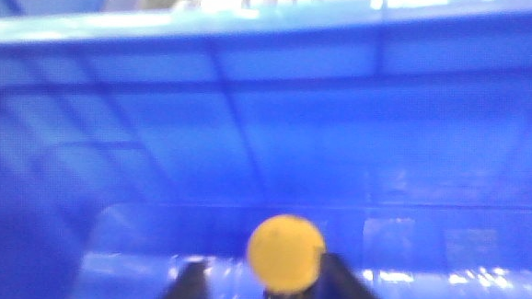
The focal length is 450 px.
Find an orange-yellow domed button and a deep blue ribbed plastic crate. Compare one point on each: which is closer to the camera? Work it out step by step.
Orange-yellow domed button: at (285, 246), depth ≈ 21.2 cm
Deep blue ribbed plastic crate: at (132, 141), depth ≈ 24.8 cm
Comparison: 21.2 < 24.8
Closer: orange-yellow domed button
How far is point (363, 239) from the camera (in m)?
0.280
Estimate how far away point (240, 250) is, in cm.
29.4
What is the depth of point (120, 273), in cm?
29.9
